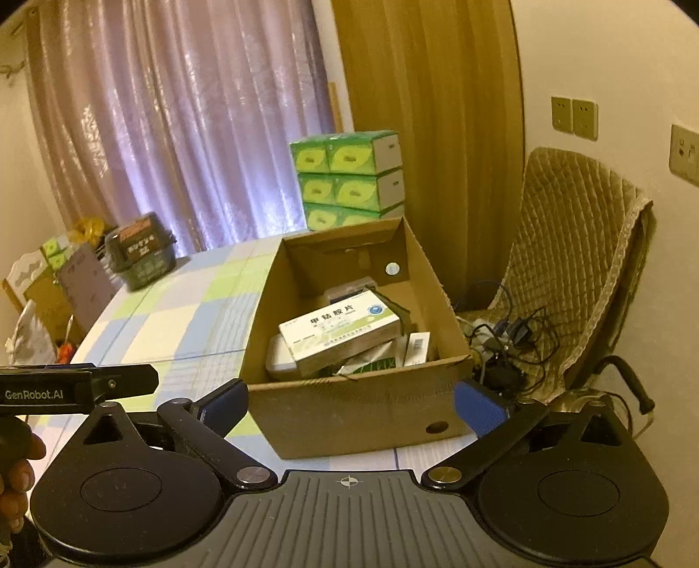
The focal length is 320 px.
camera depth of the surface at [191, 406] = 8.6 centimetres
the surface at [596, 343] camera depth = 60.9 centimetres
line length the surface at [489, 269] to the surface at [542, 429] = 107.2 centimetres
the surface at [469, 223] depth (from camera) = 93.7 centimetres
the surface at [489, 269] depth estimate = 104.2 centimetres
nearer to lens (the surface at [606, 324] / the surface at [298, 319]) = The surface at [298, 319]
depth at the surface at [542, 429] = 7.2 centimetres
